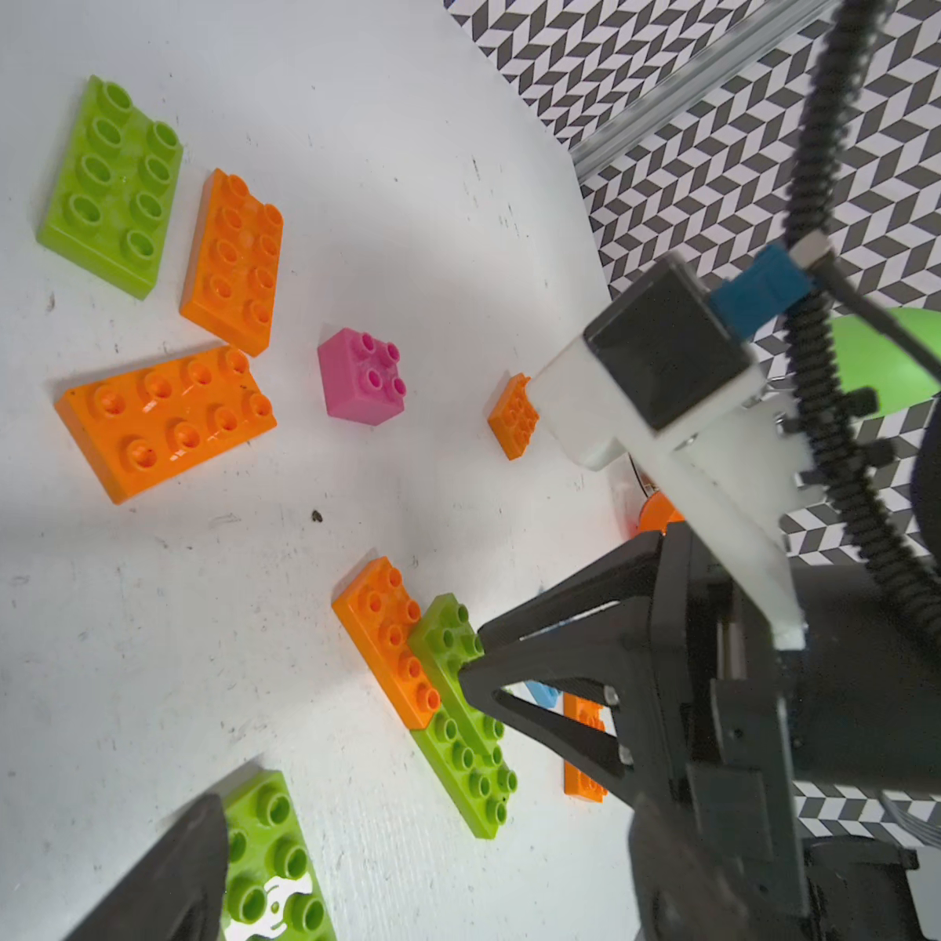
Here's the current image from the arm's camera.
Reading the image from its right edge, does the pink brick at pixel [361, 364] come later than the orange brick at pixel [157, 419]?
no
With pixel rows counted downward from the top edge, which has the larger row number, the lime green brick at pixel [104, 223] or the orange brick at pixel [157, 419]?
the orange brick
When shrinking the frame from the left edge only, which survives the crop longest, the lime green brick at pixel [104, 223] or the pink brick at pixel [361, 364]?
the pink brick
Facing the lens head-on, would the lime green brick at pixel [104, 223] be off to your left or right?
right
